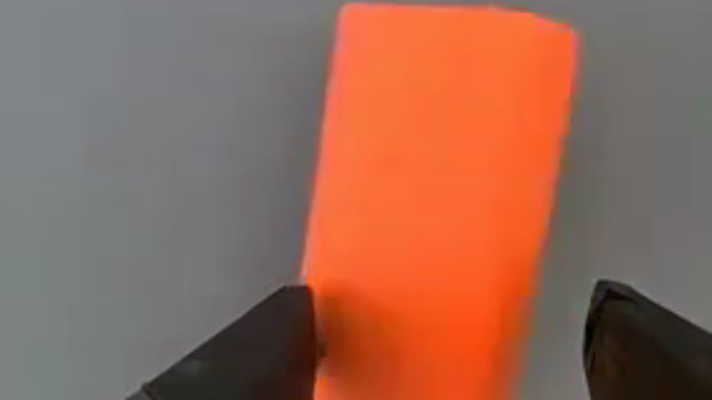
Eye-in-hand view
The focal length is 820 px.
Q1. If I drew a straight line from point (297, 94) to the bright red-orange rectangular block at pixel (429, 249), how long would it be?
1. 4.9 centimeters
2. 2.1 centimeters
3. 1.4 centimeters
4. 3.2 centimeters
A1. 4

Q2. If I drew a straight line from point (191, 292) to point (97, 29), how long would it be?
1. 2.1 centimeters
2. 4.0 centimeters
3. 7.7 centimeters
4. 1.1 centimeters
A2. 2

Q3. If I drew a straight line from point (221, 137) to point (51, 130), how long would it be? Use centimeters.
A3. 2.4 centimeters

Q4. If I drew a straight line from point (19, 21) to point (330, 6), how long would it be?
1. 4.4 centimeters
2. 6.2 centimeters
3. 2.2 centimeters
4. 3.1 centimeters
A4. 1

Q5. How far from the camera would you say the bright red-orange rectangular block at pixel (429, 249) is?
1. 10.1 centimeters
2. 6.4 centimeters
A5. 1

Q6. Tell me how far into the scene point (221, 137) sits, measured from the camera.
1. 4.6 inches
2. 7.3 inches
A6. 1

